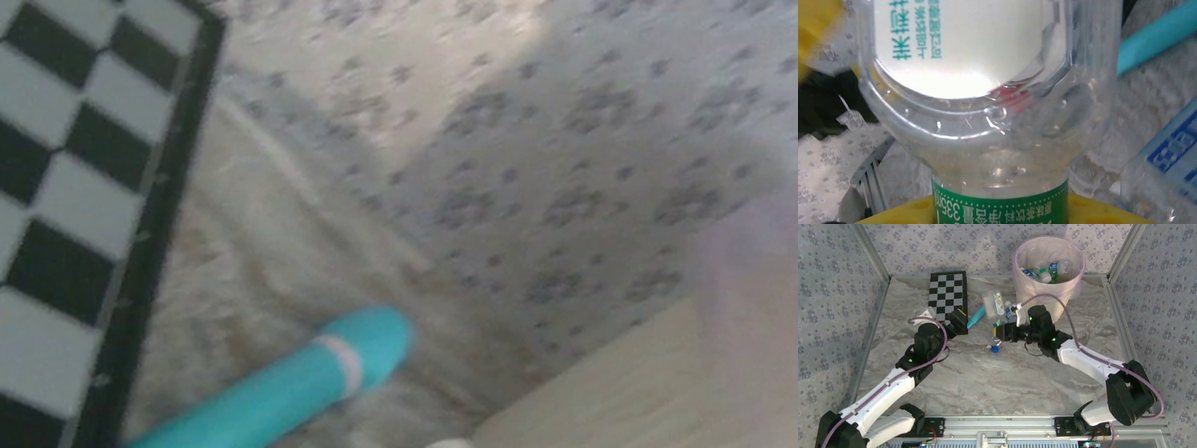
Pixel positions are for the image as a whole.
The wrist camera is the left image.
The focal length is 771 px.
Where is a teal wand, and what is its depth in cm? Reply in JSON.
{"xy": [258, 427], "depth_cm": 35.0}
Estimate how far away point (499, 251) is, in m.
0.642
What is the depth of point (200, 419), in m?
0.333
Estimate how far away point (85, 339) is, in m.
0.295
